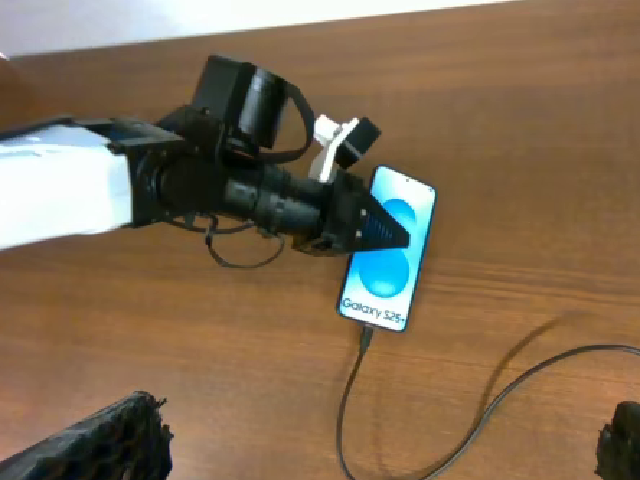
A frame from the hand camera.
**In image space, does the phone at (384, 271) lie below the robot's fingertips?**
no

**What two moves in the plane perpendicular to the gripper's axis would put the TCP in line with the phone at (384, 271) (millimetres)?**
left 6 millimetres, down 140 millimetres

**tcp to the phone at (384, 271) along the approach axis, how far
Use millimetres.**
337 millimetres

